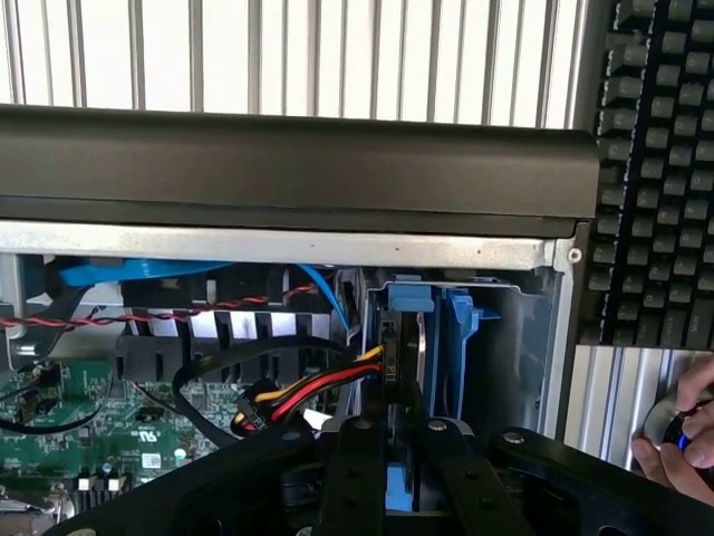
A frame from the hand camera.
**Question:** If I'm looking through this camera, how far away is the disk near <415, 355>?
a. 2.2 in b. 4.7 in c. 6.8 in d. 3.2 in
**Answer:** c. 6.8 in

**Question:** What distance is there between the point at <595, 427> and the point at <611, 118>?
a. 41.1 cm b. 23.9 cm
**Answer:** b. 23.9 cm

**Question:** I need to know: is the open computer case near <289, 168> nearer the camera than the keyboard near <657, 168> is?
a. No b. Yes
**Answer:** b. Yes

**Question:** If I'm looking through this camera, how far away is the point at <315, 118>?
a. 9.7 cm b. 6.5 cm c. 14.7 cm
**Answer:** c. 14.7 cm

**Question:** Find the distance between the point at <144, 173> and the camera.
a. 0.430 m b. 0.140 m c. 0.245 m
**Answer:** b. 0.140 m

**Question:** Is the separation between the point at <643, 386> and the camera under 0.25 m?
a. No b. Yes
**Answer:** a. No

